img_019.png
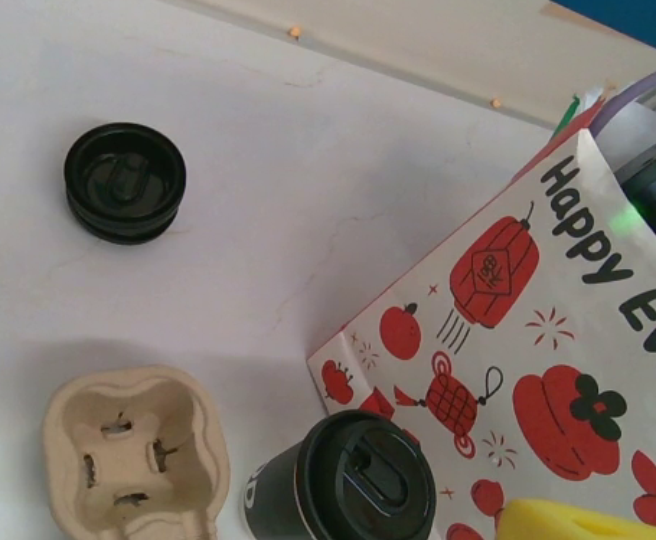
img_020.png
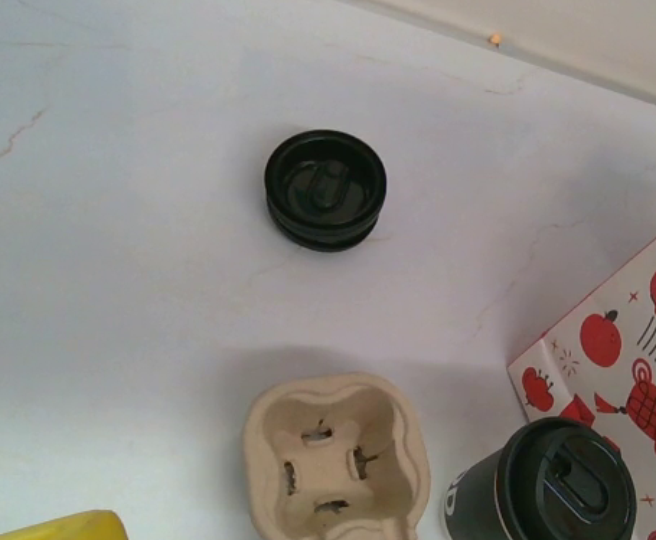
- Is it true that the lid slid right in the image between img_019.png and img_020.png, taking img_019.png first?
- Yes.
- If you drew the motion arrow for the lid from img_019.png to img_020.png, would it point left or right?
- Right.
